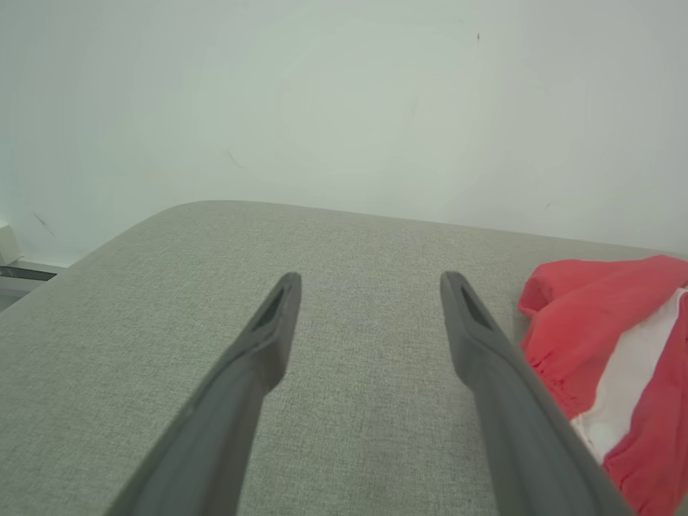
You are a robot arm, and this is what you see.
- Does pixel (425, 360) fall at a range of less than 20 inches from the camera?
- yes
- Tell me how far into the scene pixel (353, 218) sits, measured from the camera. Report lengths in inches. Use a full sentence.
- From where the picture was taken, pixel (353, 218) is about 18.9 inches away.
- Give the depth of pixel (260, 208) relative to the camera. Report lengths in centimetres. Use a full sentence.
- The camera is separated from pixel (260, 208) by 49.8 centimetres.
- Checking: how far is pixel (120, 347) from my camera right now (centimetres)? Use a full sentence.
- Pixel (120, 347) sits 25.4 centimetres from the camera.
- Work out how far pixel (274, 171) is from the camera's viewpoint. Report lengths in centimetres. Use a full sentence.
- From the viewpoint of this photo, pixel (274, 171) is 66.0 centimetres away.
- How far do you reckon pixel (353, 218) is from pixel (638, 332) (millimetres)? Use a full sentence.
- From pixel (353, 218) to pixel (638, 332) it is 346 millimetres.
